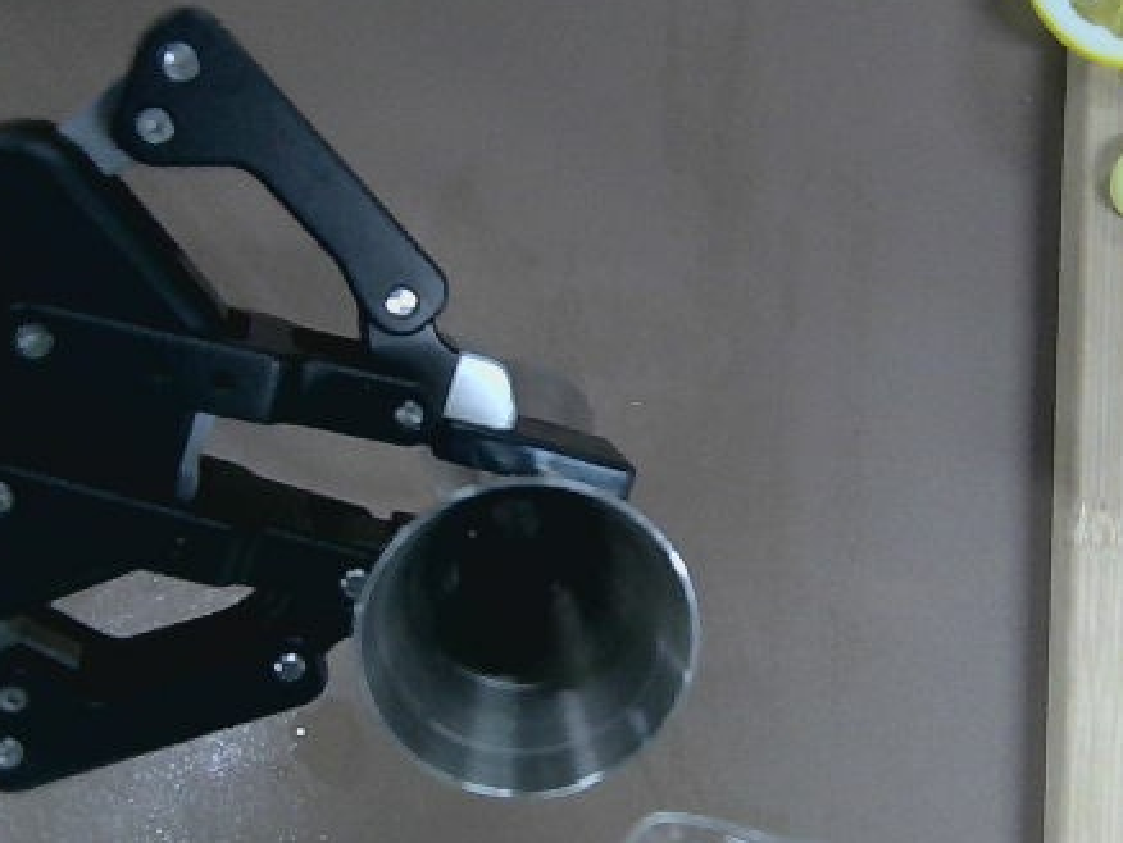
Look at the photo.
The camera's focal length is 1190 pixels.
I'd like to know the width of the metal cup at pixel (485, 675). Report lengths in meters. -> My estimate is 0.047 m.
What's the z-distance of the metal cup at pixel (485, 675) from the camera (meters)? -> 0.188 m.
